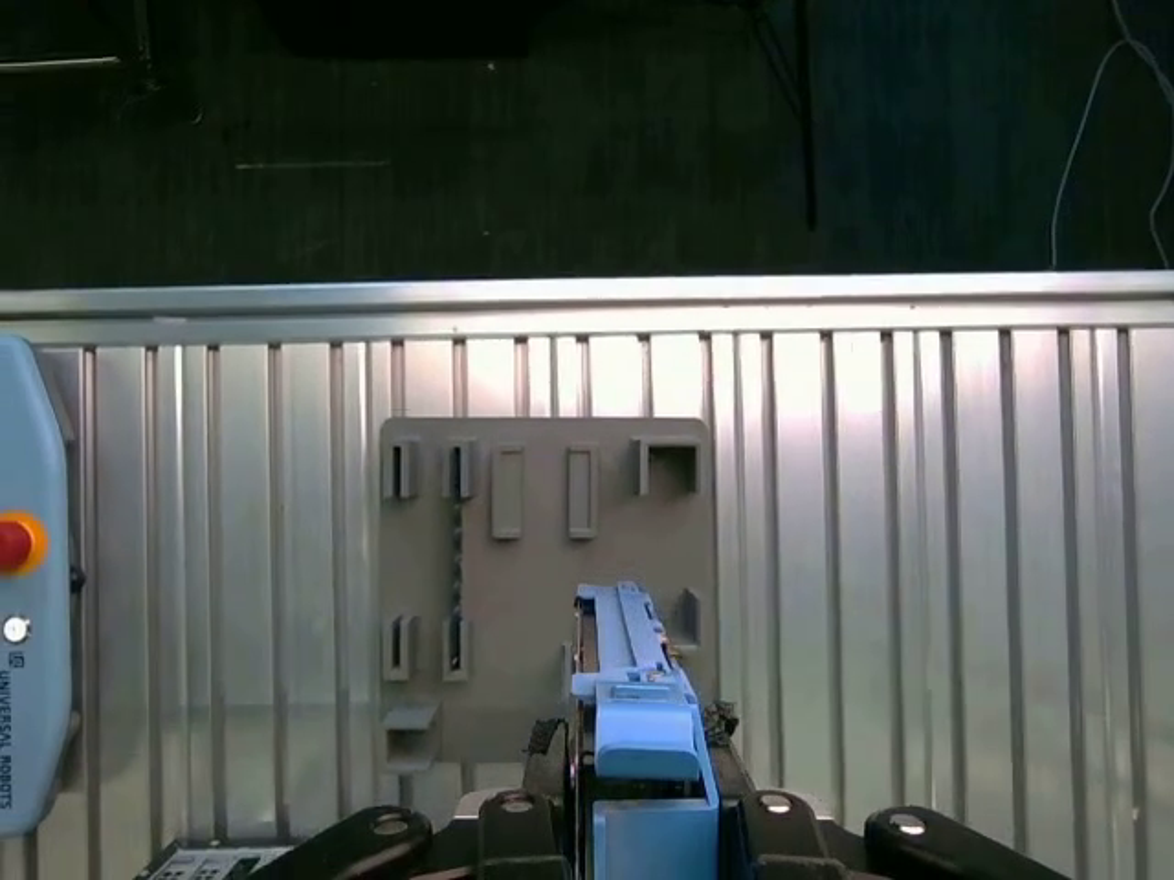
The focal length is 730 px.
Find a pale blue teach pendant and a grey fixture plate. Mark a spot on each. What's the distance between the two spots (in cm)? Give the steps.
Pale blue teach pendant: at (28, 605), depth ≈ 41.6 cm
Grey fixture plate: at (534, 552), depth ≈ 45.5 cm
Gap in the image plane ≈ 29.2 cm
Depth gap = 45.5 − 41.6 = 3.9 cm
Total distance = √(gap in the image plane² + depth gap²) = √(29.2² + 3.9²) = 29.5 cm
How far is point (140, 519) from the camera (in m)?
0.460
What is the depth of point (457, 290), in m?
0.466
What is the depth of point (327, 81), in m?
1.280
